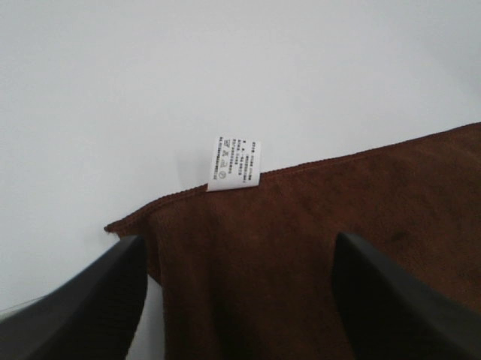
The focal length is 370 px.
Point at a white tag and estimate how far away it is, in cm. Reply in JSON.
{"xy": [236, 159], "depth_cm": 19.8}
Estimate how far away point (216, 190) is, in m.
0.200
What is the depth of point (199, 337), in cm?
15.8
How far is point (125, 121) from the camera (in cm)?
23.5
